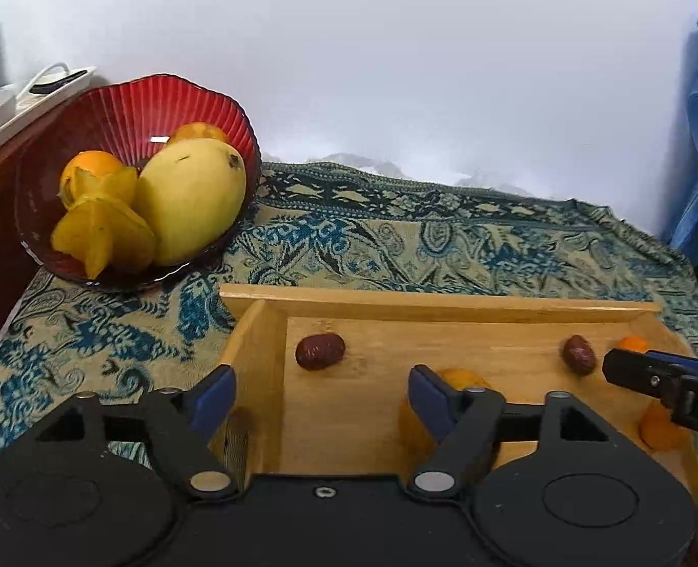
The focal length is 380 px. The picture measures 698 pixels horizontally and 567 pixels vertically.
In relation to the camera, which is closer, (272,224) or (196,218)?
(196,218)

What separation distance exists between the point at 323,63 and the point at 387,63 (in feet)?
0.253

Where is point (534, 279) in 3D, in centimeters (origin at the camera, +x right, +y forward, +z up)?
(16.9, 32.0, 0.3)

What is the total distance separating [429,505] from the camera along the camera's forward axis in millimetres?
56

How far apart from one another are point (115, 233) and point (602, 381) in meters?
0.353

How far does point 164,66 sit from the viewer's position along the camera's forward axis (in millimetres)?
385

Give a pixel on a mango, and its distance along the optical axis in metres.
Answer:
[191,199], 0.236 metres

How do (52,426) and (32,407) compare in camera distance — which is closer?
(52,426)

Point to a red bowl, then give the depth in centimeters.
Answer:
(122, 104), 29.8 centimeters

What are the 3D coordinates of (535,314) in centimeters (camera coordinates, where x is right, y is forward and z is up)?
(13.8, 26.0, -2.3)

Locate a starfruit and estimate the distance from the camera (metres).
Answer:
(104,235), 0.202 metres

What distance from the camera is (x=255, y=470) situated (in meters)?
0.164

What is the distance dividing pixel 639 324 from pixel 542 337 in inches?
4.72

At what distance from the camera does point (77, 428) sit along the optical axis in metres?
0.076

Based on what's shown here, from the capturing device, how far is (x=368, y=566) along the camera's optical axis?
1.68 inches

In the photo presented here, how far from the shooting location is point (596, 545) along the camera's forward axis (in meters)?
0.039

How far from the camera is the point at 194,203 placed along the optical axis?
0.238 m

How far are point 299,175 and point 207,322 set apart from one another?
0.220 metres

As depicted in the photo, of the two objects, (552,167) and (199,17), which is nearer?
(199,17)

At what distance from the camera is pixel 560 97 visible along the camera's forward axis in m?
0.427

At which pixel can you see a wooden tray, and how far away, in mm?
[429,300], 248 mm
